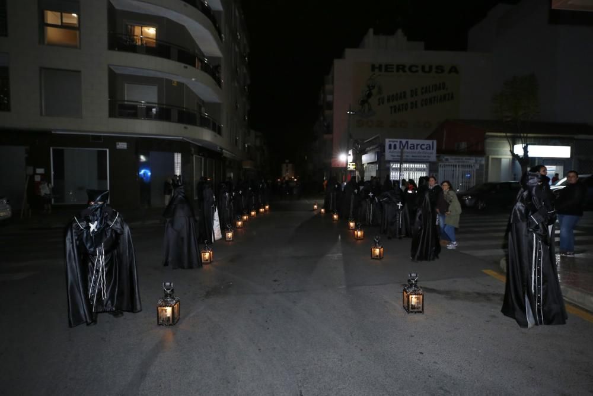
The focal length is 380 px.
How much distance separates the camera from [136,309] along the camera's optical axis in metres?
4.94

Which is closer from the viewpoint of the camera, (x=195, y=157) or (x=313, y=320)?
(x=313, y=320)

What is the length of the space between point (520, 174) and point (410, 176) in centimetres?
881

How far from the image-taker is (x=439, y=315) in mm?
5203

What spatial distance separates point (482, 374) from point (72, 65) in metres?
21.7

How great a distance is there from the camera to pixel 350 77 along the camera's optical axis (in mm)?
40906

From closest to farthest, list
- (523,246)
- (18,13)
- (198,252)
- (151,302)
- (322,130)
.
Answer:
(523,246) < (151,302) < (198,252) < (18,13) < (322,130)

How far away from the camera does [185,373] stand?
370 cm

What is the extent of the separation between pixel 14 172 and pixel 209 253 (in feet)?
53.0

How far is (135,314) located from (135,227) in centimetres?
992

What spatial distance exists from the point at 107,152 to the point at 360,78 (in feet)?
92.7

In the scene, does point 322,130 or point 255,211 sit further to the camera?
point 322,130

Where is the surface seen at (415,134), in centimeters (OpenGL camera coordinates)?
(1256, 670, -4047)

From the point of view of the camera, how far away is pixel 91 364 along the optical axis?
12.7ft

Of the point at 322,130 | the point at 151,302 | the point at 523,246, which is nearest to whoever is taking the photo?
the point at 523,246

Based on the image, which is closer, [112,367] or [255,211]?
[112,367]

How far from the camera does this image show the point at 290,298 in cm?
592

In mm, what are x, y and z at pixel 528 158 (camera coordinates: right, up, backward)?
(14355, 2426, -23750)

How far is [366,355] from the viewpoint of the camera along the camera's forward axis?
4051mm

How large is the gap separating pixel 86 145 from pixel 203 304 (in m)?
17.8

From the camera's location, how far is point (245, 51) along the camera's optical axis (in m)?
46.8

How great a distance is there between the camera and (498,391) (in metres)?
3.38

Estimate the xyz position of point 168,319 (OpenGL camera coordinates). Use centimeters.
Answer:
(-160, -152, -480)
